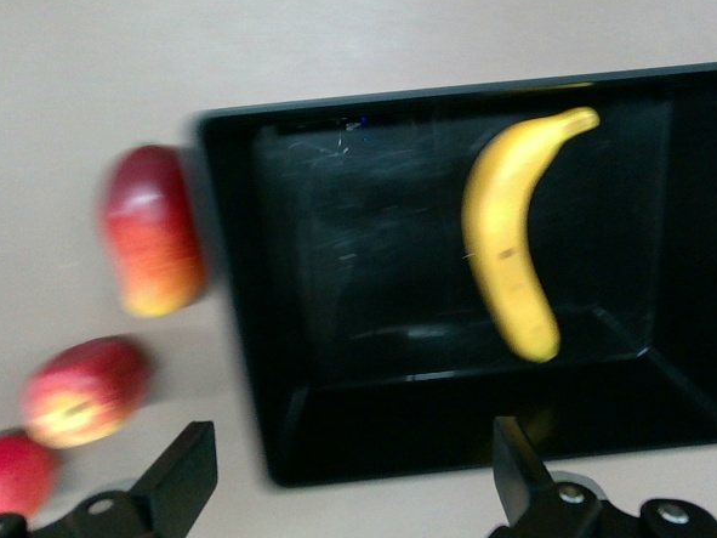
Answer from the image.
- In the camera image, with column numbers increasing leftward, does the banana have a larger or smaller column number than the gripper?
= smaller
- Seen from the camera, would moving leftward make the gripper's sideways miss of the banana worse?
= yes
